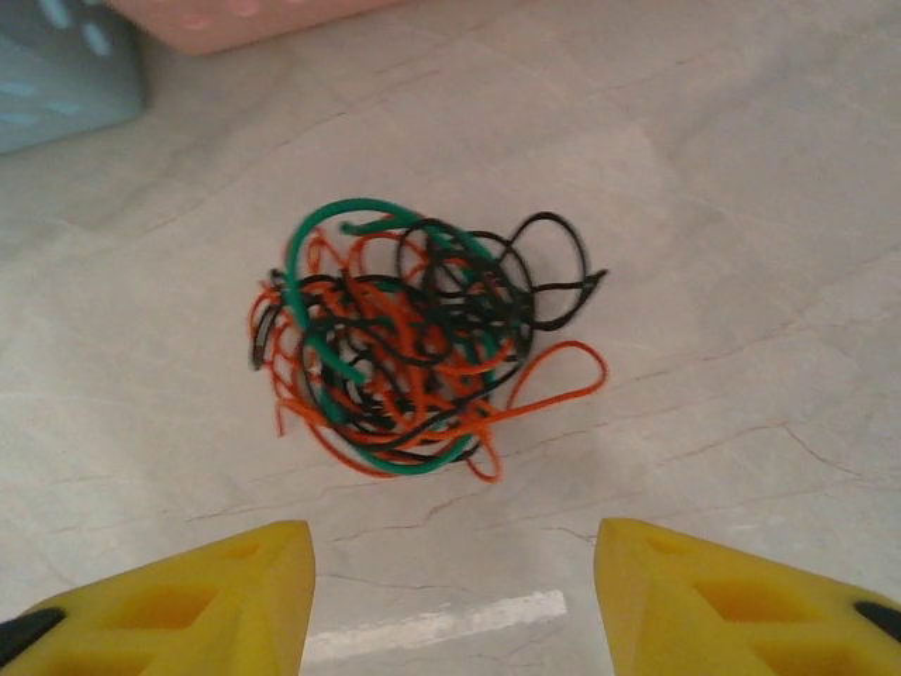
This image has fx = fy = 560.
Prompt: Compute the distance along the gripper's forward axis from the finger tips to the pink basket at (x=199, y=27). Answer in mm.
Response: Approximately 108 millimeters.

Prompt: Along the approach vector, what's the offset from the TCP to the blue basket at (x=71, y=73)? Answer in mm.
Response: Approximately 92 millimeters.

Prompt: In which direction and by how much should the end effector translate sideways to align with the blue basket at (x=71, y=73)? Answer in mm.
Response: Left by 100 millimeters.

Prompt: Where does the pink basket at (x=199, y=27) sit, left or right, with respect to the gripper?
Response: Left.

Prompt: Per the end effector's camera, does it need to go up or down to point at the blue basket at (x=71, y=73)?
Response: Up.

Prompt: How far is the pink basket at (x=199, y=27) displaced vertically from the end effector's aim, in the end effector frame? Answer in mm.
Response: Up by 83 millimeters.

